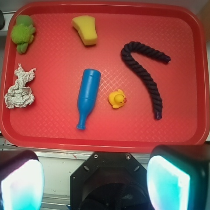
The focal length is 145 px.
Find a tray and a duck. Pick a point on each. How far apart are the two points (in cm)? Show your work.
Tray: at (104, 139), depth: about 29.1 cm
Duck: at (117, 98), depth: about 27.8 cm
Difference in the image plane: about 8.5 cm
Depth difference = 29.1 - 27.8 = 1.3 cm
Straight-line distance = sqrt(difference in the image plane^2 + depth difference^2) = sqrt(8.5^2 + 1.3^2) = 8.6 cm
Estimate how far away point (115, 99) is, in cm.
27.9
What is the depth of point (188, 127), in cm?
28.4
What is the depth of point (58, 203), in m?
0.296
